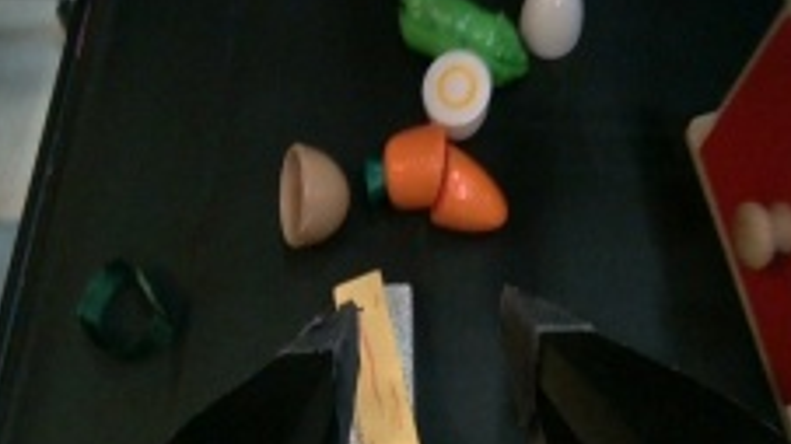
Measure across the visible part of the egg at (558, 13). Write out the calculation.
Physical size ≈ 3.7 cm
Edge pixels: (519, 13), (582, 13)
Apparent size = 582 − 519 = 63 px
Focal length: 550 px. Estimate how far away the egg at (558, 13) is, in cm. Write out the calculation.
Depth = focal length × physical size / apparent size = 550 × 3.7 / 63 = 32.3 cm
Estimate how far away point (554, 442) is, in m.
0.118
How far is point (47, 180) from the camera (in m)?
0.341
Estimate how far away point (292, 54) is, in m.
0.356
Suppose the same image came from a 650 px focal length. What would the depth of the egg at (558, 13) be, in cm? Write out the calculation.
Depth = focal length × physical size / apparent size = 650 × 3.7 / 63 = 38.2 cm
